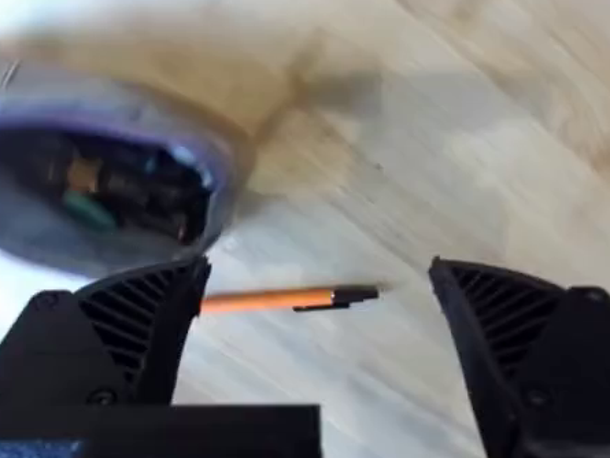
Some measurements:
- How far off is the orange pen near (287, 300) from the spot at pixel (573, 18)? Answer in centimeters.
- Best guess: 27.8 centimeters.
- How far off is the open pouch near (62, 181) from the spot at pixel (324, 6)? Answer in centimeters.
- Best guess: 20.7 centimeters.
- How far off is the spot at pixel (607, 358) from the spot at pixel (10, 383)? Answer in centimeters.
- Best guess: 13.6 centimeters.
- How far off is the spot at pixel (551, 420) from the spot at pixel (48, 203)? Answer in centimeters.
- Best guess: 31.1 centimeters.
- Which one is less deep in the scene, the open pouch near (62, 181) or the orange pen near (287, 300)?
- The open pouch is closer.
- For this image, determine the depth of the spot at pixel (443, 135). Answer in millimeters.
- 350 millimeters, roughly.
